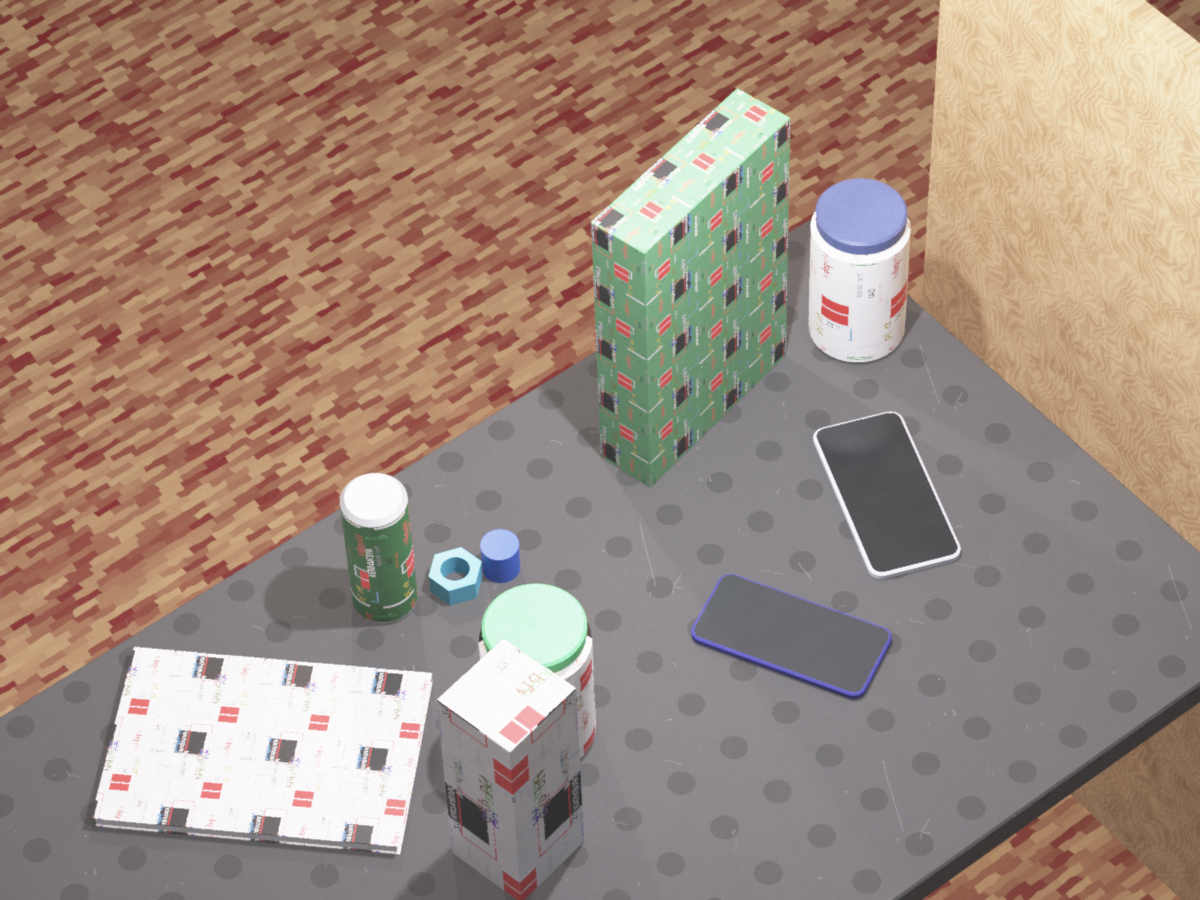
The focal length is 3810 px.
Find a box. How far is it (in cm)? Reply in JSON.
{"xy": [691, 286], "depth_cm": 301.4}
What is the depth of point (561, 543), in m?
3.110
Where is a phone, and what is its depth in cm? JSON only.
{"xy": [791, 636], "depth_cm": 303.4}
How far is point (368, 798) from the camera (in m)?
2.943
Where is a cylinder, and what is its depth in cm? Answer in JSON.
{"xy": [500, 556], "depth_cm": 306.4}
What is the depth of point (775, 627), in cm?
304.0
